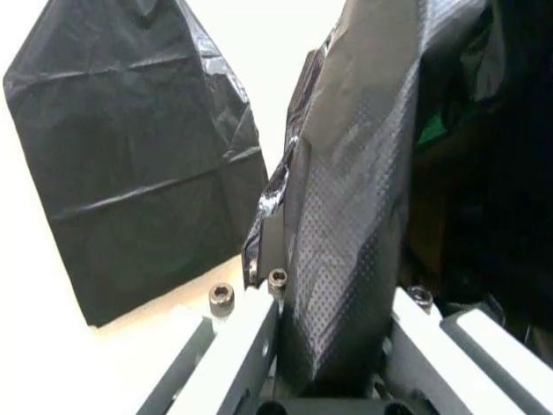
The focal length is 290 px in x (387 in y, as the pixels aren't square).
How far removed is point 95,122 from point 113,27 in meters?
0.092

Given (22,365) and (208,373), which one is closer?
(208,373)

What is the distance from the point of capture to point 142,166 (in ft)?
1.243

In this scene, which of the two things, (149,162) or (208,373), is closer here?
(208,373)

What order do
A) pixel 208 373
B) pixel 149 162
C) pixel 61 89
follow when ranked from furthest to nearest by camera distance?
pixel 149 162 → pixel 61 89 → pixel 208 373

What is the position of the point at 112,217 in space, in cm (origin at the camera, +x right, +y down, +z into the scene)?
(-21.3, 1.0, 36.8)

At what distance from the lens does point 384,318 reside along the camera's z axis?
7.6 cm

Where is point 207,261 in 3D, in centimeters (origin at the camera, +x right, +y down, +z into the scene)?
(-10.6, 6.3, 44.1)

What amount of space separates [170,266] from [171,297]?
0.217 feet

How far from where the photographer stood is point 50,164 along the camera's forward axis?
12.78 inches

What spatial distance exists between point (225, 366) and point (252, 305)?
0.78 inches

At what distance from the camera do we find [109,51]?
348 millimetres

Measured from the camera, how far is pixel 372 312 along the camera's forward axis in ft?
0.246

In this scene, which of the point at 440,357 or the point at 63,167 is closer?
the point at 440,357

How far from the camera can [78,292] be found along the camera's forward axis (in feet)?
1.191

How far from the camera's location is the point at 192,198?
16.51 inches

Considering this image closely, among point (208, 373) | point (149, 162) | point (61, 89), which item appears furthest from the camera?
point (149, 162)

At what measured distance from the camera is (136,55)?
1.196ft

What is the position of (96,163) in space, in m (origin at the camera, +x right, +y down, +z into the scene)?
(-0.224, -0.040, 0.350)

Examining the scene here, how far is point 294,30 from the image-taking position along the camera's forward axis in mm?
545

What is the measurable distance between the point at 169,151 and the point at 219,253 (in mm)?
139

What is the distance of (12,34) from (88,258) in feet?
0.673

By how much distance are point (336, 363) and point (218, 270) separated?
0.433m
